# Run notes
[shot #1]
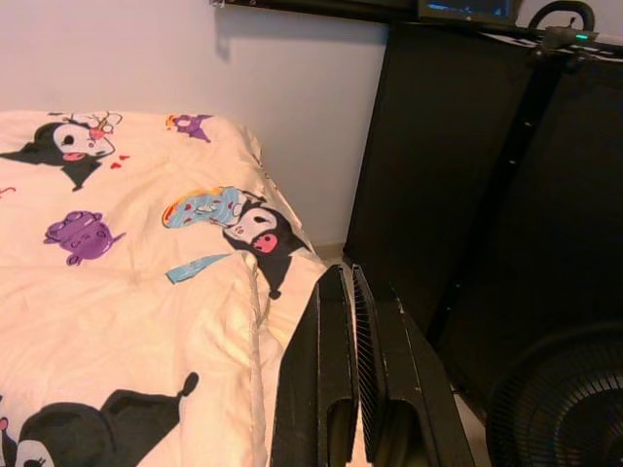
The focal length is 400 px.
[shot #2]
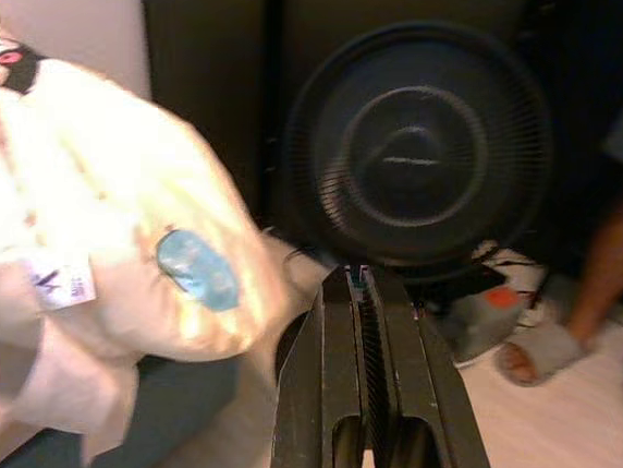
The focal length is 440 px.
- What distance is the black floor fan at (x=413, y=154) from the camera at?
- 609 mm
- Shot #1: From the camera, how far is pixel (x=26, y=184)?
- 670 mm
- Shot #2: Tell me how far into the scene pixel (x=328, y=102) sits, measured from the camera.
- 610 mm
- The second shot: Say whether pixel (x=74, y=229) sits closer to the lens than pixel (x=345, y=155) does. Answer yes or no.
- Yes
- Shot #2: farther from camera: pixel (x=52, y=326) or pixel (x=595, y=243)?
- Pixel (x=595, y=243)
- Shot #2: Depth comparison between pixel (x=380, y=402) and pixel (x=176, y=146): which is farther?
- Pixel (x=176, y=146)
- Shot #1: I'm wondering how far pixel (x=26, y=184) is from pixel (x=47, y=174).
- 43 mm
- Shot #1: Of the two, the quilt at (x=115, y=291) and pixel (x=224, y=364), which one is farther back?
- The quilt at (x=115, y=291)
